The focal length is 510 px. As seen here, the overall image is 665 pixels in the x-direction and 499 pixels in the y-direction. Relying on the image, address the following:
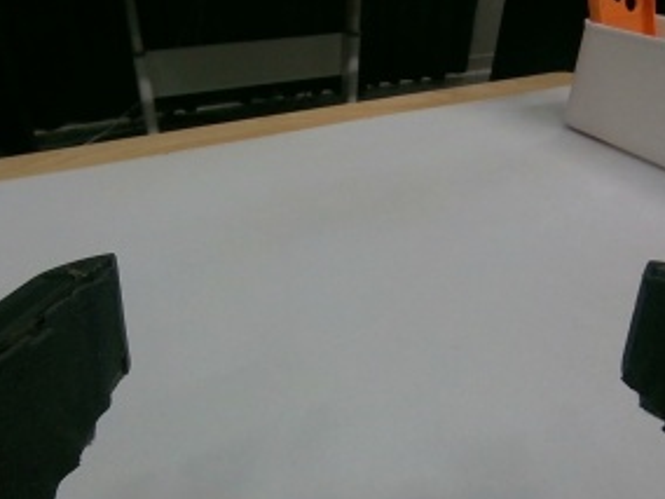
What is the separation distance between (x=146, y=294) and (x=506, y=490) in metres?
0.198

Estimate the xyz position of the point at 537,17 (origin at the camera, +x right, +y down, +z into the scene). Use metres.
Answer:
(0.580, -0.656, 1.448)

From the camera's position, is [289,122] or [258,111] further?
[258,111]

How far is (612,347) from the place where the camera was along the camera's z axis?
251 mm

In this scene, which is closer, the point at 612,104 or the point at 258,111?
the point at 612,104

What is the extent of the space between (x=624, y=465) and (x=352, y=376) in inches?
4.50

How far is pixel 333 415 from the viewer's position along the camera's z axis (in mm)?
213

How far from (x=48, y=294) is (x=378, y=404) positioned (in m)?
0.167

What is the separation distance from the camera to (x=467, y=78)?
2.795 m

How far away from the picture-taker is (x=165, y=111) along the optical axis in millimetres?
2139

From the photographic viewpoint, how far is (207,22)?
1866 millimetres

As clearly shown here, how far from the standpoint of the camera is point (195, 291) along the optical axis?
0.906 feet

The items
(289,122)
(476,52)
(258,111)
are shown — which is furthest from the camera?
(476,52)

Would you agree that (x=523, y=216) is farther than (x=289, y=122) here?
No

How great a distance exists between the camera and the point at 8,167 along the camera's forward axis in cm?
43.1

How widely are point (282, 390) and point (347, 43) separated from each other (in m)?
1.856

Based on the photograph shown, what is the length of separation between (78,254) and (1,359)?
264 mm

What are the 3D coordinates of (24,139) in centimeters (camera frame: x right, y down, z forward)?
(-87.3, -31.1, 143.1)

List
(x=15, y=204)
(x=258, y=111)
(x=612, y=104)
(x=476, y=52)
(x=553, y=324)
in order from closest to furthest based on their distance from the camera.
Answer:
(x=553, y=324), (x=15, y=204), (x=612, y=104), (x=258, y=111), (x=476, y=52)

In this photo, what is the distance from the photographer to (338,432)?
20.6 centimetres

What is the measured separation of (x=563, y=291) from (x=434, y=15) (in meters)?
2.580

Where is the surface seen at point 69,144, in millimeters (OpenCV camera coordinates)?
(-994, -397, 1911)

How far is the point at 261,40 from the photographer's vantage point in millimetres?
1793
